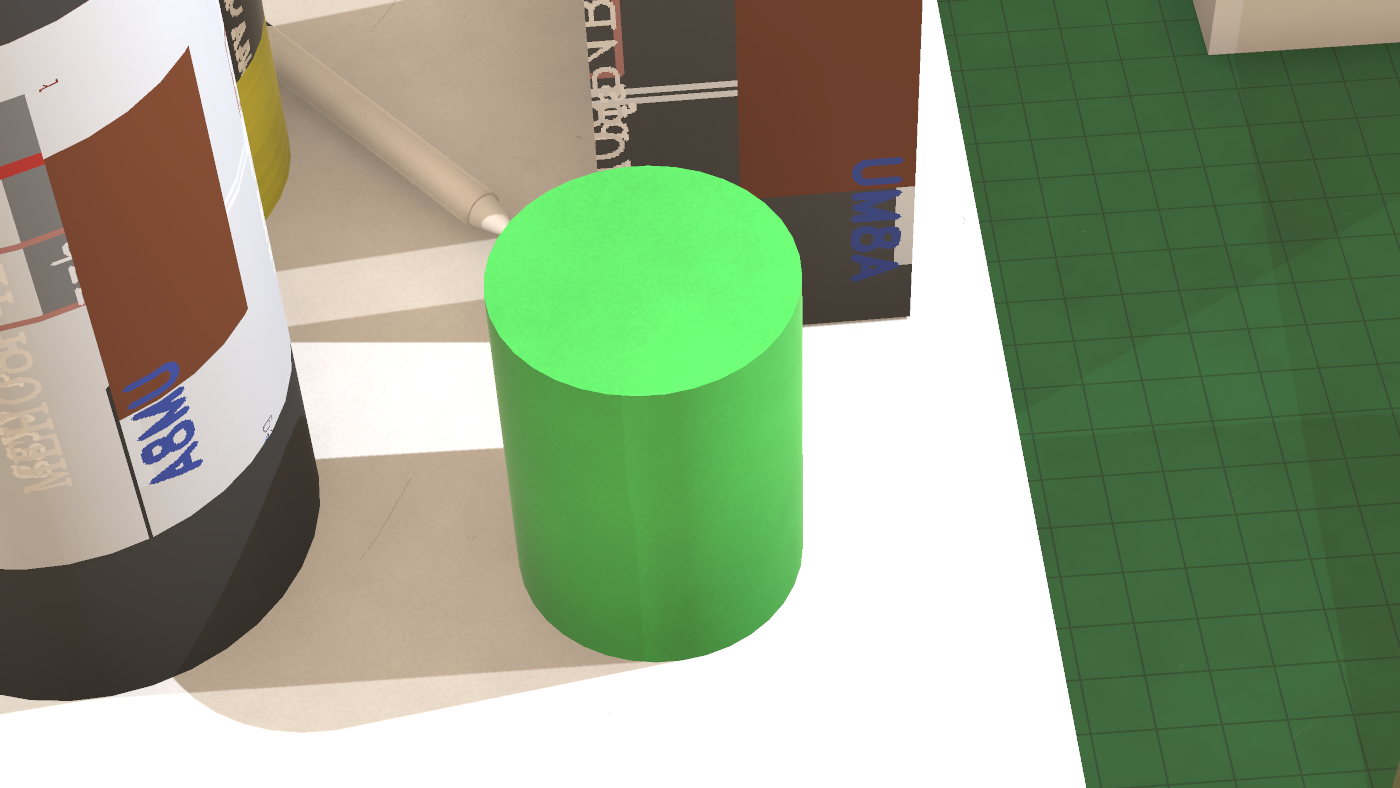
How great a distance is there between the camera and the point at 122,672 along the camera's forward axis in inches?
19.80

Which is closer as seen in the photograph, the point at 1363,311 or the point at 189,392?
the point at 189,392

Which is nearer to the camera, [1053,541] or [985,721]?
[985,721]

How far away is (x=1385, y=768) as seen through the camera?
4.573ft

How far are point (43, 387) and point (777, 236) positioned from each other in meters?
0.127

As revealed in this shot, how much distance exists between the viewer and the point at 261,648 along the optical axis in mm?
513

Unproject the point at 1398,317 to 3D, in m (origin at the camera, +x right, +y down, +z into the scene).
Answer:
(0.410, -0.045, 1.600)

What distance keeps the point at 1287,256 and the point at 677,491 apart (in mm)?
1221

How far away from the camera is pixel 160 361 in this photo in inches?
17.91

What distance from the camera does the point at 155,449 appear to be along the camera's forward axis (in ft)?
1.532

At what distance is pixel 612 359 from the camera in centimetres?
45.8

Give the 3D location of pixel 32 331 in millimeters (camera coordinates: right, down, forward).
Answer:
(-106, -10, 435)

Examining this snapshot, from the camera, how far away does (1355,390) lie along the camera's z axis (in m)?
1.563

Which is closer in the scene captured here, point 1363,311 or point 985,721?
point 985,721

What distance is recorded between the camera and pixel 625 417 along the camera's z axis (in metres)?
0.456

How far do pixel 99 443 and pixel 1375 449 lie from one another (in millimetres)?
1178

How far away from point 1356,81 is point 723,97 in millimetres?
1297
